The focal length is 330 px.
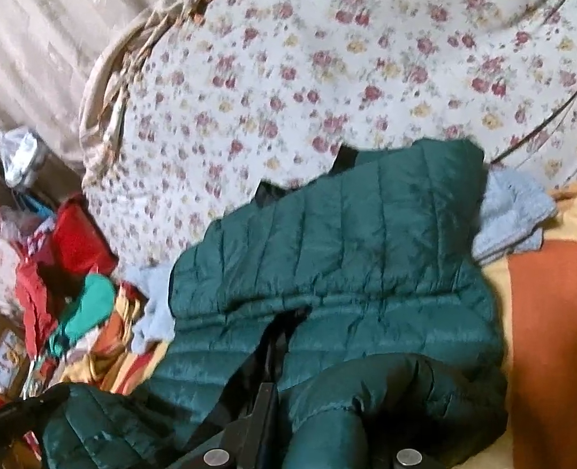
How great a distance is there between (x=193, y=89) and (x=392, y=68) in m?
0.368

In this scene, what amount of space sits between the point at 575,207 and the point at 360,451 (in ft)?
1.290

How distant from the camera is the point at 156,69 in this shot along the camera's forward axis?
62.0 cm

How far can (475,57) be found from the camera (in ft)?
1.216

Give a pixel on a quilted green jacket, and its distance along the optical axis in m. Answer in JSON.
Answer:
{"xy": [355, 252], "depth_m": 0.313}

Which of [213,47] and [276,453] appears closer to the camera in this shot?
[276,453]

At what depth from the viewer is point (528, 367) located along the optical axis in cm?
18.7

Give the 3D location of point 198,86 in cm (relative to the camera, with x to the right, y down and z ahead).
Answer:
(-17.2, -29.5, 58.3)

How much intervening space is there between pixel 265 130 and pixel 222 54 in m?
0.178

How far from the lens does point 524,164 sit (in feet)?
1.133

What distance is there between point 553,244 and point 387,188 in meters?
0.196

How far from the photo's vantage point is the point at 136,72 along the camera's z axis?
655mm

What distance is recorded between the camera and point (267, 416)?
8.8 centimetres

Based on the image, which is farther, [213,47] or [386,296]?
[213,47]

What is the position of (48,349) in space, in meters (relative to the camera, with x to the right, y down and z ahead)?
(-0.634, 0.255, 0.656)

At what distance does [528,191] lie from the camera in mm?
292

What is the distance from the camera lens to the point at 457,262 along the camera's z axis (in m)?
0.259

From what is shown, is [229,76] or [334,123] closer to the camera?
[334,123]
